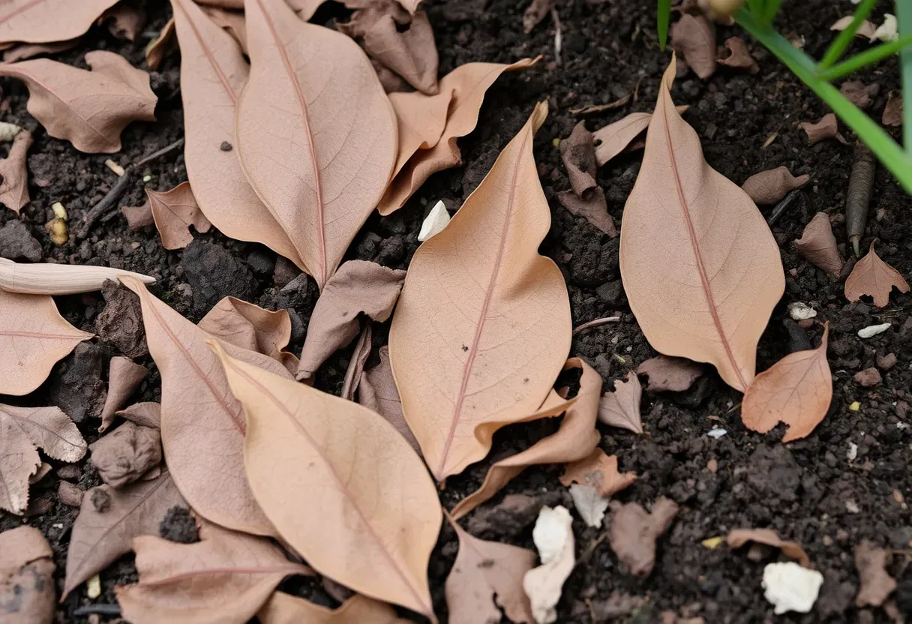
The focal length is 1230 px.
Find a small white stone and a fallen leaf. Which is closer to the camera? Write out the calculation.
Small white stone: pixel (790, 586), depth ≈ 27.7 cm
Fallen leaf: pixel (482, 316), depth ≈ 31.0 cm
Comparison: 27.7 < 31.0
Answer: small white stone
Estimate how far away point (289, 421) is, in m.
0.287
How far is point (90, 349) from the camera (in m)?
0.320
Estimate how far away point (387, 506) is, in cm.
28.7
